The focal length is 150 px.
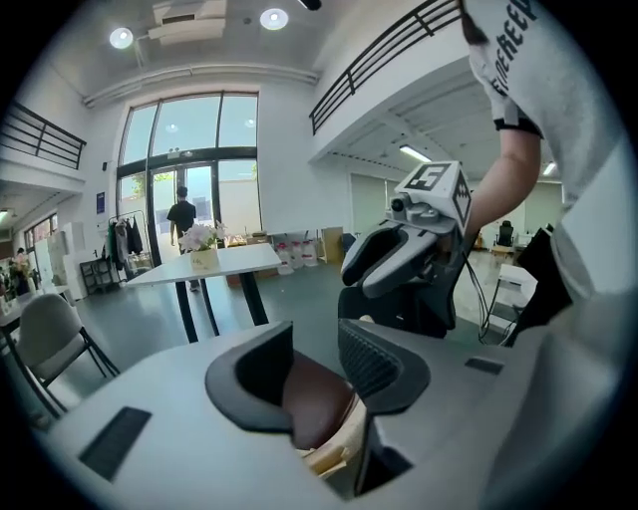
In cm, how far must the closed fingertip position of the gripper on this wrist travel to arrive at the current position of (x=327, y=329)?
128.4

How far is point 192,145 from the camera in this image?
7.711ft

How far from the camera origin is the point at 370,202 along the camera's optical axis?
430.4cm

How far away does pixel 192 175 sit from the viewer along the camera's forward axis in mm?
2563

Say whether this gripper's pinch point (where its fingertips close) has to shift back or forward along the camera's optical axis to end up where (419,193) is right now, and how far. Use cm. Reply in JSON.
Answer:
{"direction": "forward", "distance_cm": 4.0}

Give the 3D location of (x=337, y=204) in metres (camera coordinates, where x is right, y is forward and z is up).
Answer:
(0.571, 3.778, 1.191)

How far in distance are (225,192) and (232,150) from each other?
99.0cm

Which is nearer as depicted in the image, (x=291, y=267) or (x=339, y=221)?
(x=291, y=267)

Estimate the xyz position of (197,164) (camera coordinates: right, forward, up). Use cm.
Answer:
(-259.7, 253.7, 189.5)

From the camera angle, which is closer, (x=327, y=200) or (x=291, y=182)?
(x=291, y=182)

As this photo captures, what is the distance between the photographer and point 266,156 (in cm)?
291.1

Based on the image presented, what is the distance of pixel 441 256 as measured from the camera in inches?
5.66

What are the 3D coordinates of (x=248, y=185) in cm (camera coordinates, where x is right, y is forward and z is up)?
(-152.6, 311.3, 148.2)

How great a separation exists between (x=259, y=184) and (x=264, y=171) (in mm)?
314

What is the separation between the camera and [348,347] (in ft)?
0.282

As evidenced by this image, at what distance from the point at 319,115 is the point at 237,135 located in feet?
6.391

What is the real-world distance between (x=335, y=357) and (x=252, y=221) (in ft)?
10.337

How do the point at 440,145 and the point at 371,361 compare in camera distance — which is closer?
the point at 371,361

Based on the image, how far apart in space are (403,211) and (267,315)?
5.191 ft

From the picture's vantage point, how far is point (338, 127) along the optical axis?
215.9 centimetres

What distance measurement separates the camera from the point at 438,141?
2.272m

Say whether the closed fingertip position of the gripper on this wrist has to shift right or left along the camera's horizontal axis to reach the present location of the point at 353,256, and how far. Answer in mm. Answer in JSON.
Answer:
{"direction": "right", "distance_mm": 41}

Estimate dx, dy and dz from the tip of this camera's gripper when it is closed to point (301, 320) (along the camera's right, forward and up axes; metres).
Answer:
(-0.143, 1.256, -0.625)

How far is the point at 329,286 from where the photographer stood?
2.113 m

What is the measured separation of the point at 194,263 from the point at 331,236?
324.8 centimetres
